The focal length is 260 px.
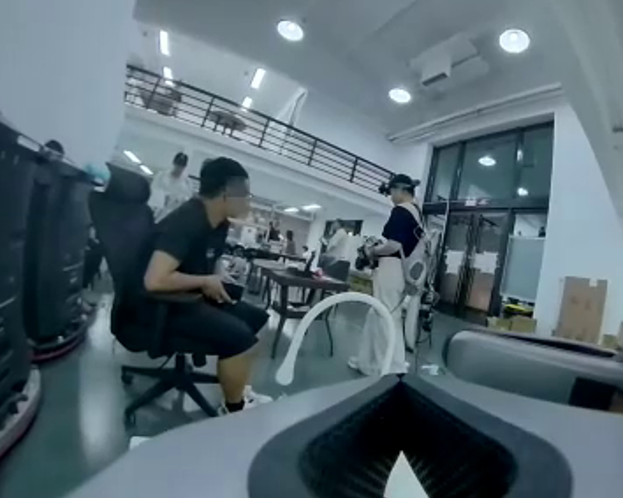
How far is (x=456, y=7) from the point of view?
3099 millimetres

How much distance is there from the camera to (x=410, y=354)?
248.8 cm

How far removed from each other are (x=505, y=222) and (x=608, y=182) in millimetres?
2490

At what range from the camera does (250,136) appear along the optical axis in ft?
19.43

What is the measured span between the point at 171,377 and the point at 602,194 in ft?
17.48

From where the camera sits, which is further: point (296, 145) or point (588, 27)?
point (296, 145)

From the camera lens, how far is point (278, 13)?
4415 mm

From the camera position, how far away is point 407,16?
3.73m

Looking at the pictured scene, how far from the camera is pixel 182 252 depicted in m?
1.10

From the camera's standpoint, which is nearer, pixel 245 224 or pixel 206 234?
pixel 206 234

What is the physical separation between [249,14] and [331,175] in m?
3.90

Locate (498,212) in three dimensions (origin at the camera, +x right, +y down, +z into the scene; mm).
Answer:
(3675, -761, 4394)

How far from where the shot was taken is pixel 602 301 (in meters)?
2.19

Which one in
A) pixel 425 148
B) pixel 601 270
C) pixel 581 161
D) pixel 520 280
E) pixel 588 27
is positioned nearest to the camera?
pixel 588 27

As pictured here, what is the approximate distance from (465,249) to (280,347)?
14.674 ft

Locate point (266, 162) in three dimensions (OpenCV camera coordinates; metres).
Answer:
(-1.015, -1.841, 5.802)

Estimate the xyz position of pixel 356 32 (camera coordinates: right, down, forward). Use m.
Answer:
(0.622, -4.368, 4.485)

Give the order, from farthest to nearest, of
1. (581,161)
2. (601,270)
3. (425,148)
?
1. (425,148)
2. (581,161)
3. (601,270)

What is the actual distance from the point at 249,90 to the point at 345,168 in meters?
3.05

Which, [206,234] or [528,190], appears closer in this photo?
[206,234]

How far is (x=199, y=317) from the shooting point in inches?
43.19

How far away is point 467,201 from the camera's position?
5.07 m

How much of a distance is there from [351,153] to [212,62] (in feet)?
13.10
